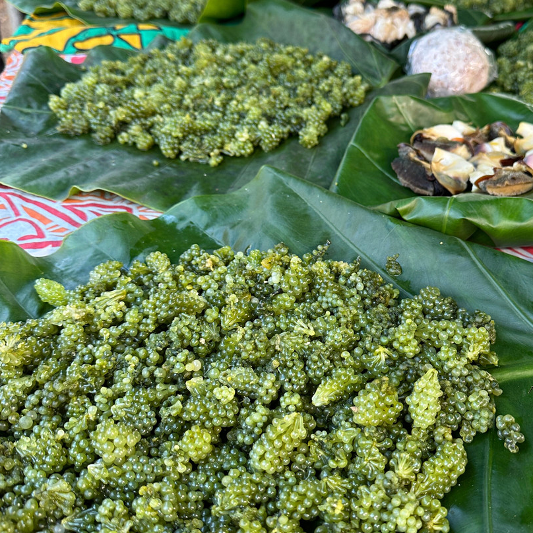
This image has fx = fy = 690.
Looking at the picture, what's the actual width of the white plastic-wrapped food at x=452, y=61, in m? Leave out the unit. 0.092
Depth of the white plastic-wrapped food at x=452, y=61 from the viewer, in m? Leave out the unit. 0.700
